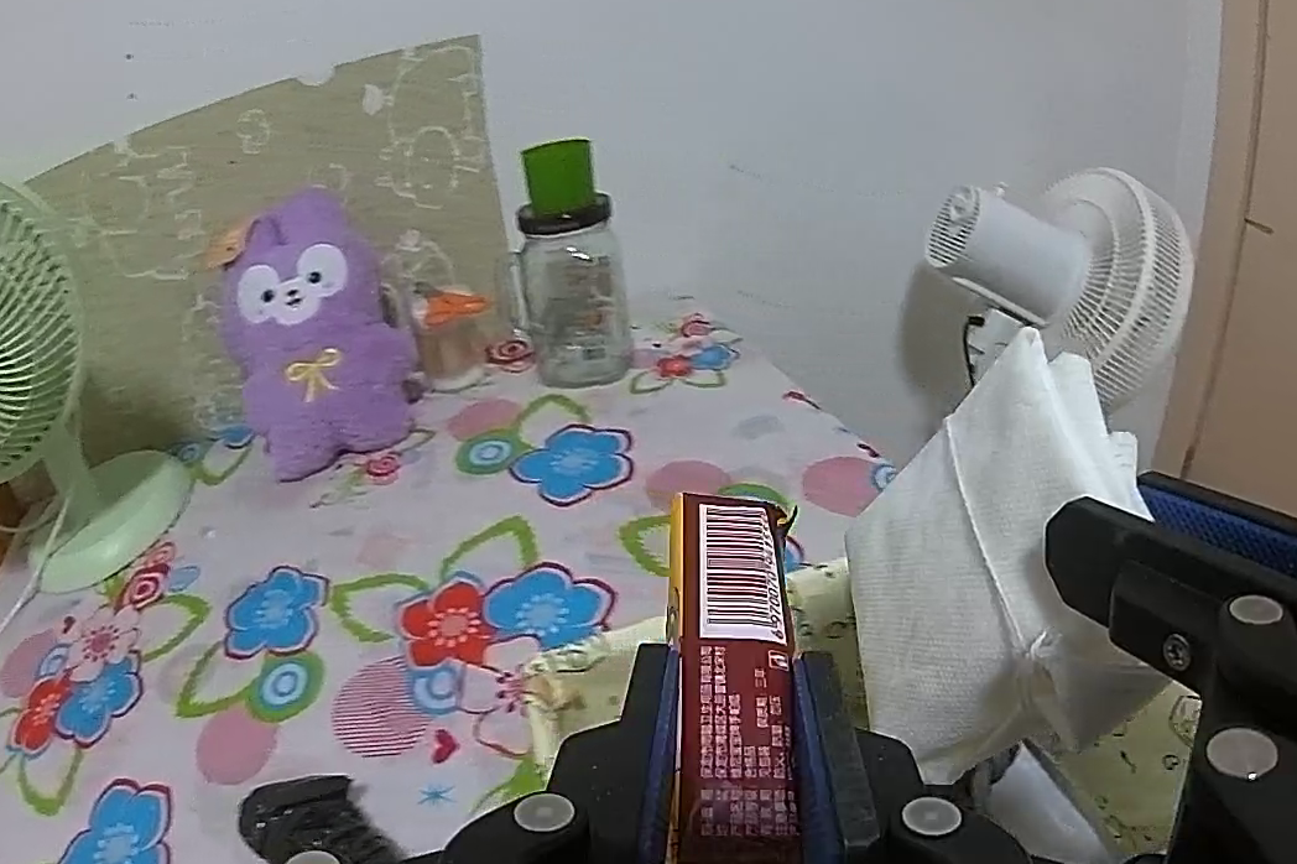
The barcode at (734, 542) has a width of 0.014 m.
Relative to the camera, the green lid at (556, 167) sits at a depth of 0.503 m.
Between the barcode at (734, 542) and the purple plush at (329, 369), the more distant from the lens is the purple plush.
